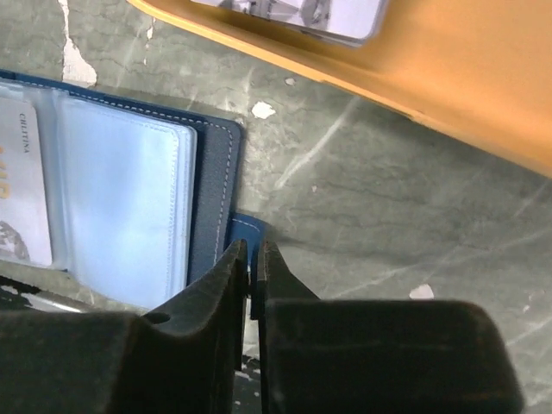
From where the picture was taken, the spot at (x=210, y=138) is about 151 mm away.
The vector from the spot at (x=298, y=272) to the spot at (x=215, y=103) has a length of 84 mm.
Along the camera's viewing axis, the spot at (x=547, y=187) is 139 mm out.
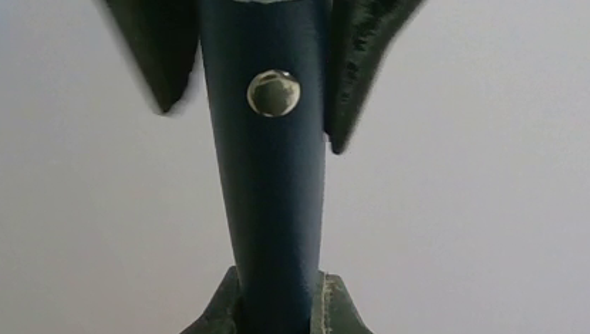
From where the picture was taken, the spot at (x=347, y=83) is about 89 mm away.
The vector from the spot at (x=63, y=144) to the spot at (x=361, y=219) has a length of 346 mm.
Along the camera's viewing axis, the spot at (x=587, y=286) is 807 mm out.
